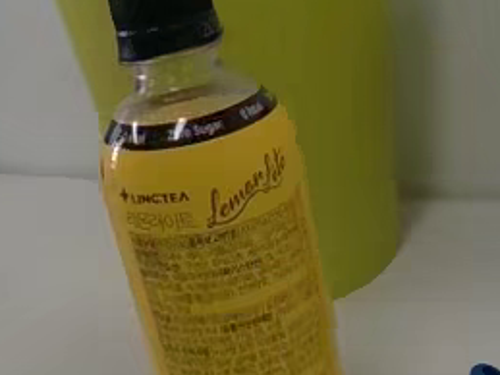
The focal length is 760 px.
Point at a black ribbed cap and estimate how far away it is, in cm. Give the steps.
Location: (170, 12)
Endpoints: (114, 26), (211, 2)
Size in the image = √((211 − 114)² + (26 − 2)²) = 100 px
Real size ≈ 2.9 cm
Depth = focal length × real size ÷ size in the image = 760 × 2.9 ÷ 100 = 22.0 cm
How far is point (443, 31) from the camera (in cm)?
47.8
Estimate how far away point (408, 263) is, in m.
0.450
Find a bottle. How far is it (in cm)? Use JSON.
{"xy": [205, 198], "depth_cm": 21.1}
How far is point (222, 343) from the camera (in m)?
0.226
